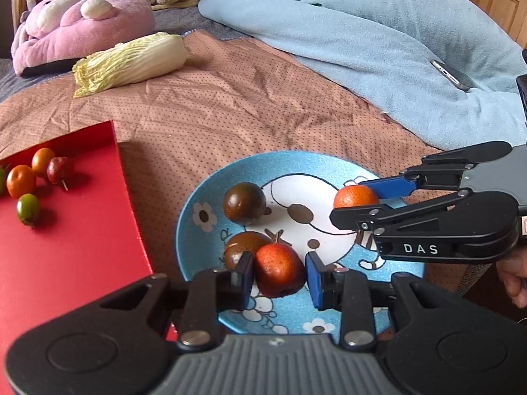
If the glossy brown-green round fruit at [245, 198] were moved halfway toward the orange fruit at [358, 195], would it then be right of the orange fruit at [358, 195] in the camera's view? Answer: no
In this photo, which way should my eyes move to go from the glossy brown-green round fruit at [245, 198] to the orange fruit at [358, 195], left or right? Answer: right
